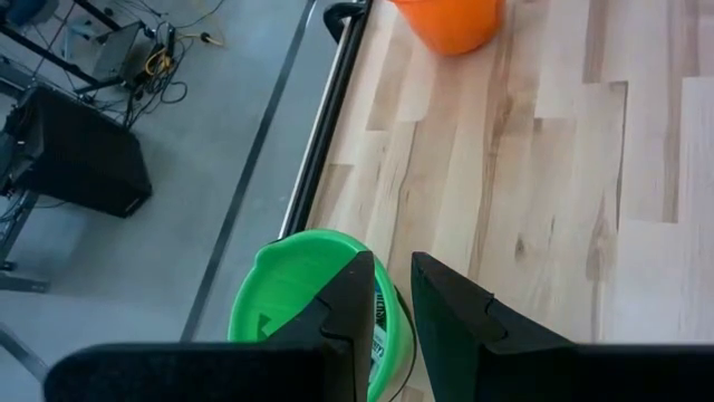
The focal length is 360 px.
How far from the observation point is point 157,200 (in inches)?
83.40

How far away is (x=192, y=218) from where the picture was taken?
75.87 inches

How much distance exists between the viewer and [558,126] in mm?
399

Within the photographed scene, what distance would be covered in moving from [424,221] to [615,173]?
0.199 m

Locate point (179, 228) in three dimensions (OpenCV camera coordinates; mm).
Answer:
(-982, 130, 1950)

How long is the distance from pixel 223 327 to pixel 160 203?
3.107 ft

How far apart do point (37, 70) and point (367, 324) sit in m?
4.150

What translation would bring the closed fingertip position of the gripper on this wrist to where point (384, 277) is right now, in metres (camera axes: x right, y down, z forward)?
(0.009, 0.039, 0.177)

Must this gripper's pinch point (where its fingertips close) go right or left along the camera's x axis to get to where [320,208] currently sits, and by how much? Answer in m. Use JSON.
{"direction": "left", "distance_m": 0.065}

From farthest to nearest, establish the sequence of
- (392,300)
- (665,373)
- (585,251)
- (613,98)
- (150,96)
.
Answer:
(150,96), (613,98), (585,251), (392,300), (665,373)

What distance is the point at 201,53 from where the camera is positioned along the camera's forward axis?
250.1 centimetres

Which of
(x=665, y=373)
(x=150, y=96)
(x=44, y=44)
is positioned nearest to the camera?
(x=665, y=373)

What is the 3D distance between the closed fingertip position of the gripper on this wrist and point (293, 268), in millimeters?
257

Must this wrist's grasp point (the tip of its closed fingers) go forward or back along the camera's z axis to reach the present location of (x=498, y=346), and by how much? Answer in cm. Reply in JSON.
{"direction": "back", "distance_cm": 5.3}

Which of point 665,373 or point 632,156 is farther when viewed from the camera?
point 632,156

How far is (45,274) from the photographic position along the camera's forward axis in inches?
93.27

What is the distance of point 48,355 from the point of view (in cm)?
207.2

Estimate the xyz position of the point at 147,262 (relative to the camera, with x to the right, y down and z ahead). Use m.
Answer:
(-1.162, 0.320, 1.964)

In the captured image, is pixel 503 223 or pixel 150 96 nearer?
pixel 503 223

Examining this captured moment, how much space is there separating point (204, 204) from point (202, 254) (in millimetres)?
276

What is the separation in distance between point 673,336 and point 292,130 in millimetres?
1693

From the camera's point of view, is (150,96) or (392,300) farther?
(150,96)

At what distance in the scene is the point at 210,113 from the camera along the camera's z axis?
219.7cm

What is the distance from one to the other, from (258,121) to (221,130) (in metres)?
0.279

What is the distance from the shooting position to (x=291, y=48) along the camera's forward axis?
206.5cm

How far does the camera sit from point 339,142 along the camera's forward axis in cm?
53.0

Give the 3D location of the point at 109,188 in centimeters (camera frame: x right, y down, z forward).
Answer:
(-139.9, -9.1, 200.1)
